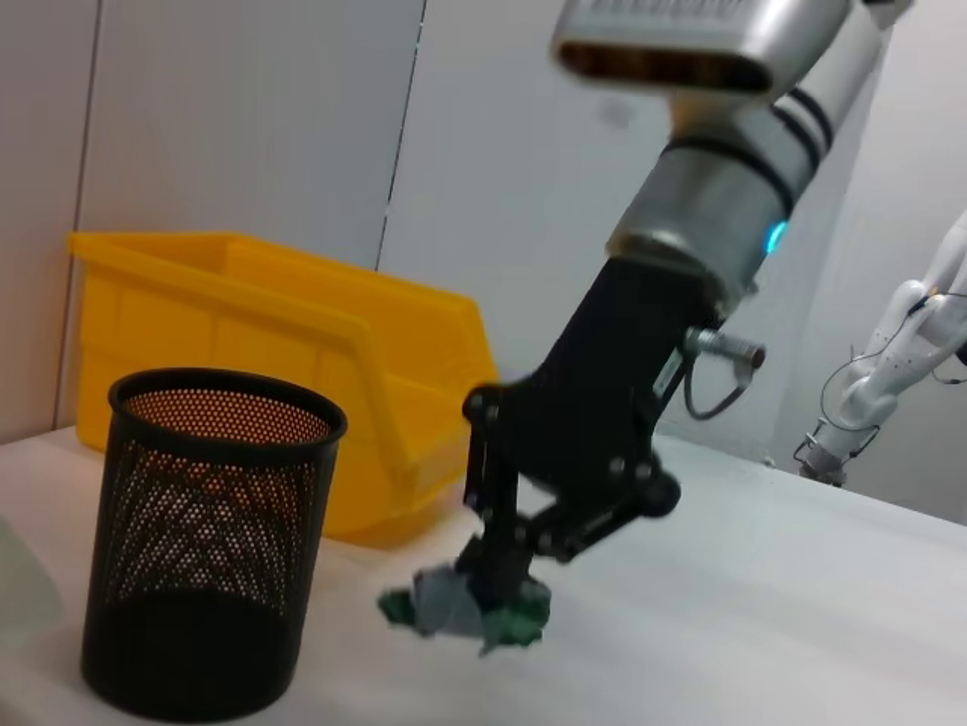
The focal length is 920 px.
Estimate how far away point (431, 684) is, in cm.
37.2
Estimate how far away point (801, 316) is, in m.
0.796
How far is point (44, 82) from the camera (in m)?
0.474
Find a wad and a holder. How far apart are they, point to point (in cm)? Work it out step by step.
Wad: pixel (461, 605), depth ≈ 33.0 cm
Holder: pixel (206, 537), depth ≈ 30.7 cm
Gap in the image plane ≈ 8.9 cm
Depth gap = 33.0 − 30.7 = 2.3 cm
Straight-line distance = √(gap in the image plane² + depth gap²) = √(8.9² + 2.3²) = 9.2 cm
